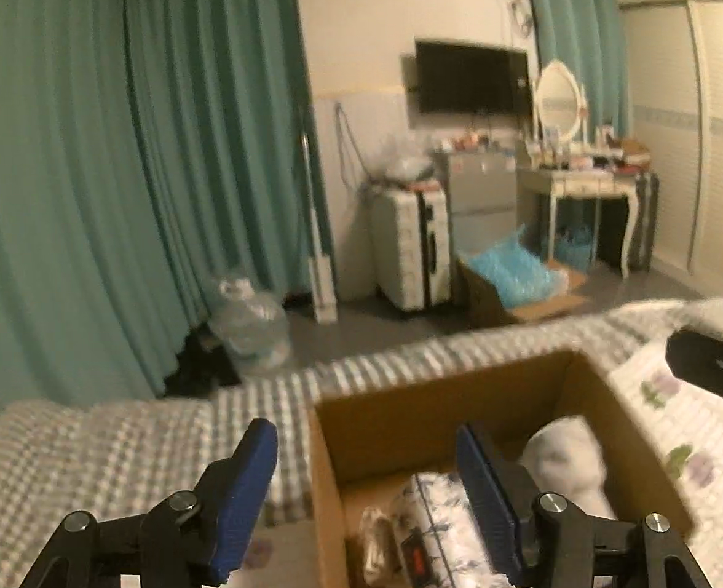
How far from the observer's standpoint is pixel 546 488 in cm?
19.0

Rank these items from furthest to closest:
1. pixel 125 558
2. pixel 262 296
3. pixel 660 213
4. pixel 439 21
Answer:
1. pixel 660 213
2. pixel 439 21
3. pixel 262 296
4. pixel 125 558

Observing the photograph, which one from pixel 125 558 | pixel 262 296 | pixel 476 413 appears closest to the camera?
pixel 125 558

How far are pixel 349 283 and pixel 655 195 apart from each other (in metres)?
2.122

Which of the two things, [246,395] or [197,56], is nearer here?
[246,395]

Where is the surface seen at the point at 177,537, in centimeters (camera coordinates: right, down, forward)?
(-3.7, 4.8, 5.8)

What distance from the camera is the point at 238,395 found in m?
0.427

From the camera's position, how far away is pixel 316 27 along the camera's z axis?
5.365 feet

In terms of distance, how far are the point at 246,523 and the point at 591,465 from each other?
218 millimetres

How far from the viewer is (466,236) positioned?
1797 millimetres

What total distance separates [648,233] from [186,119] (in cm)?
286.5

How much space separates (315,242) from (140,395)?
118.4cm

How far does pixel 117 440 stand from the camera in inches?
14.43

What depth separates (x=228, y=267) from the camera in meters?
2.037

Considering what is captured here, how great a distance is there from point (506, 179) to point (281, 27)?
56.56 inches

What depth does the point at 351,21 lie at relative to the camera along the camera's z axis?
1.642 m

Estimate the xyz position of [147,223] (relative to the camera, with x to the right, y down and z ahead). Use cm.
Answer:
(-105.1, -37.0, 164.5)

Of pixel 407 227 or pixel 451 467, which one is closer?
pixel 451 467

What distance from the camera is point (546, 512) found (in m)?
0.063

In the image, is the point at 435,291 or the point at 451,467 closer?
the point at 451,467

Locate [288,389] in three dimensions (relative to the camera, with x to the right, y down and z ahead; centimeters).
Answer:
(-8.7, 11.1, 43.3)

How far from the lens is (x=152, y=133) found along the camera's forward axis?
1.600 m
